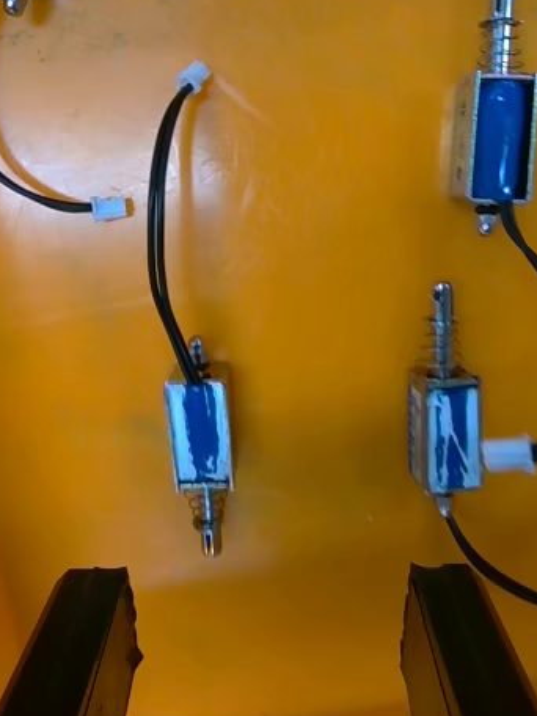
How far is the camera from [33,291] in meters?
0.161

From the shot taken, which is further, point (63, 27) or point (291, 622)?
point (291, 622)

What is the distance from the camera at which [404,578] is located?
184 millimetres

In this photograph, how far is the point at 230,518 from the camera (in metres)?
0.179

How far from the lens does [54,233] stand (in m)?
0.157

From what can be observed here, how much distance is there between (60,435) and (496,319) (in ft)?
0.400

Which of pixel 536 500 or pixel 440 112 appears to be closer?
pixel 440 112

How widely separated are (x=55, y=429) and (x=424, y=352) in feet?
0.336

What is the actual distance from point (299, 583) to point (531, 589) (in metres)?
0.067

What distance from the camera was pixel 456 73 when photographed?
0.474 feet

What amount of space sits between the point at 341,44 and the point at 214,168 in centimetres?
4.3

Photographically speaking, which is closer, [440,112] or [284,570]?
[440,112]

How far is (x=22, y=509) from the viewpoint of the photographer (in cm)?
17.9

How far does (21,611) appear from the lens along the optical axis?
0.188 metres

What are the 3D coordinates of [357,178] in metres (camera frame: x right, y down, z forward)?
(0.022, -0.045, 0.152)

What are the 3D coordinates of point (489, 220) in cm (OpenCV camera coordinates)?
(5.4, -3.3, 14.7)

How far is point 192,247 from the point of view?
6.20 inches

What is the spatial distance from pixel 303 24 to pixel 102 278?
0.081 meters

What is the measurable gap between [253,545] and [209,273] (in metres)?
0.079

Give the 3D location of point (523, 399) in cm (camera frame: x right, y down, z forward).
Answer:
(6.9, 1.1, 16.8)

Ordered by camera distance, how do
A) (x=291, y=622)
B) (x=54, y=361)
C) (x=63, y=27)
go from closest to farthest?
(x=63, y=27) → (x=54, y=361) → (x=291, y=622)

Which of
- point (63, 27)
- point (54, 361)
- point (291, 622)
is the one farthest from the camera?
point (291, 622)

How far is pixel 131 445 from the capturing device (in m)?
0.173
